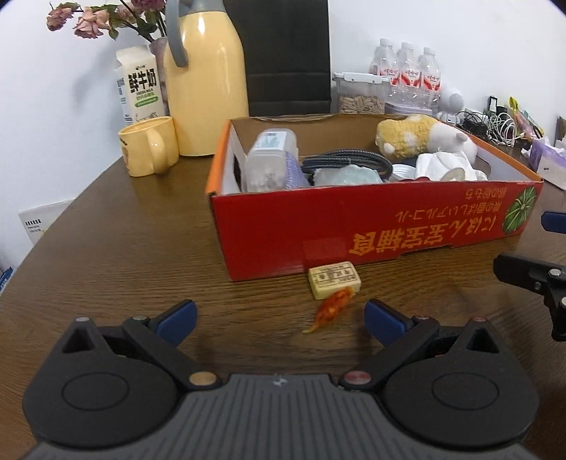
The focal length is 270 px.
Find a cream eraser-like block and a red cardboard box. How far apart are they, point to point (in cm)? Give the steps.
Cream eraser-like block: pixel (331, 278), depth: about 17.0 cm
Red cardboard box: pixel (286, 232), depth: about 16.2 cm
Difference in the image plane: about 4.2 cm
Depth difference = 17.0 - 16.2 = 0.8 cm
Distance = sqrt(difference in the image plane^2 + depth difference^2) = sqrt(4.2^2 + 0.8^2) = 4.3 cm
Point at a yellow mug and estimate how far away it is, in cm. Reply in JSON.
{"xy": [150, 149], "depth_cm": 31.7}
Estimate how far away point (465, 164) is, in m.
0.218
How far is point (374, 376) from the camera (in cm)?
6.0
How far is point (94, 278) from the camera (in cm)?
19.5
